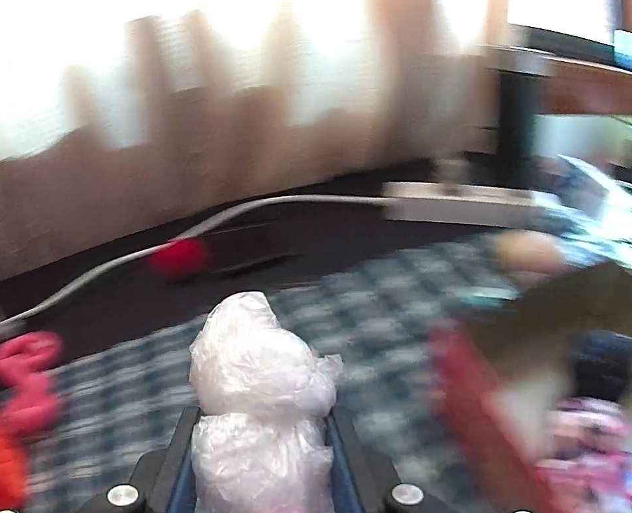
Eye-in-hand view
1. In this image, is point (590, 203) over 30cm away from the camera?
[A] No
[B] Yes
[B] Yes
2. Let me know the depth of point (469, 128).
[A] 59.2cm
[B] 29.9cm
[A] 59.2cm
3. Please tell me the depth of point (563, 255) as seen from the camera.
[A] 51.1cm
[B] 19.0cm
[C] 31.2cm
[C] 31.2cm
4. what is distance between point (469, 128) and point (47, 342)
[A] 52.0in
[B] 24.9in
[B] 24.9in
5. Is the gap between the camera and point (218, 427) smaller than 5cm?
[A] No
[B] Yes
[A] No
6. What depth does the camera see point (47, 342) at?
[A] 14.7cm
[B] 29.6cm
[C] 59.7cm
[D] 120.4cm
[B] 29.6cm
